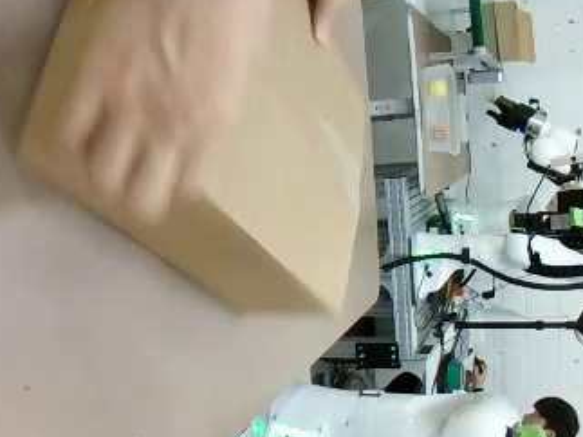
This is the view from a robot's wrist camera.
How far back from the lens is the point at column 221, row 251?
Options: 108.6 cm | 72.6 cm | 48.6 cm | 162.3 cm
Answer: 48.6 cm
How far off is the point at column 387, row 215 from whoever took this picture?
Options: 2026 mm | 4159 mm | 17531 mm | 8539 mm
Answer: 2026 mm
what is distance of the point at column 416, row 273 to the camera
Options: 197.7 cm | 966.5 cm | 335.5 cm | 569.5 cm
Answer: 197.7 cm
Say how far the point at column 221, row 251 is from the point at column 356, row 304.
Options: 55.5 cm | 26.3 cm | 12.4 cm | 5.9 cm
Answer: 55.5 cm
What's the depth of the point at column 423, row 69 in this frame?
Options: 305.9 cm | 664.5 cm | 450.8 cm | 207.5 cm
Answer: 207.5 cm
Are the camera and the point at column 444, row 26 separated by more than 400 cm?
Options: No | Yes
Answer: No
